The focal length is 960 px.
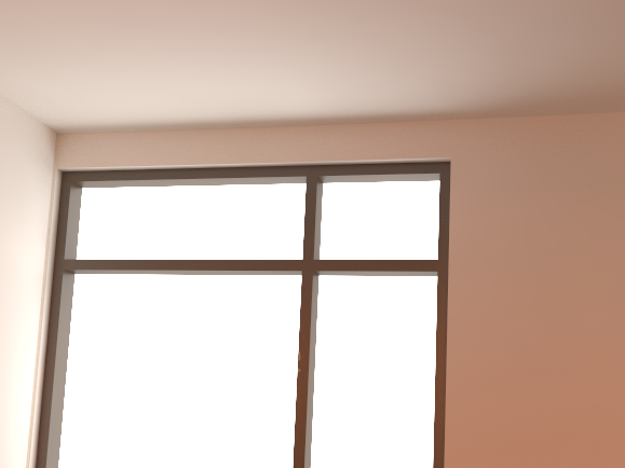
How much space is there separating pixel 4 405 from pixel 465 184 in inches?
107

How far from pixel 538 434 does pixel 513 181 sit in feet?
4.23

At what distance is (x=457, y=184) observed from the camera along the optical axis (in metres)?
5.08

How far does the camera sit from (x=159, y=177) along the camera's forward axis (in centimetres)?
556

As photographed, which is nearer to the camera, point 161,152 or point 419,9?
point 419,9

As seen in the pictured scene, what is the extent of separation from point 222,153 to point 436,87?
4.41 ft

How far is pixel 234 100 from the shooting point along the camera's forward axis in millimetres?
5006

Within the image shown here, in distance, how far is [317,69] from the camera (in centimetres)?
454

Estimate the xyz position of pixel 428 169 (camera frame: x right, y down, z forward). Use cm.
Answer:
(62, -34, 521)

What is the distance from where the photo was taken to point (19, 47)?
14.5 ft

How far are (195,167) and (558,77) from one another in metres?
2.09

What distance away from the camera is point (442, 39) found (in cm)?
416

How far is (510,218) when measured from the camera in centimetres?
498

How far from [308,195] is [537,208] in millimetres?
1233

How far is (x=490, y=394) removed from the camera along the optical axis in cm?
481

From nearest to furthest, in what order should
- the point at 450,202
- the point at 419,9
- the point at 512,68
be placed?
the point at 419,9 → the point at 512,68 → the point at 450,202

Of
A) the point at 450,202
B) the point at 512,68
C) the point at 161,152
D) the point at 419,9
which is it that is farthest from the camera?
the point at 161,152

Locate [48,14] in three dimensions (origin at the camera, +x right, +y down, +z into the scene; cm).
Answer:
(-112, -93, 405)

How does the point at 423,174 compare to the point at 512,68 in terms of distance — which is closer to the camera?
the point at 512,68

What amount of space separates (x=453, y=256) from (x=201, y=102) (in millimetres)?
1546

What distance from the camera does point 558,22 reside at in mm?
3957

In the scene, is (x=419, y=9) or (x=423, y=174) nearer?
(x=419, y=9)

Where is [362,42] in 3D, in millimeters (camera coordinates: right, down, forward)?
(214, -832, 4222)
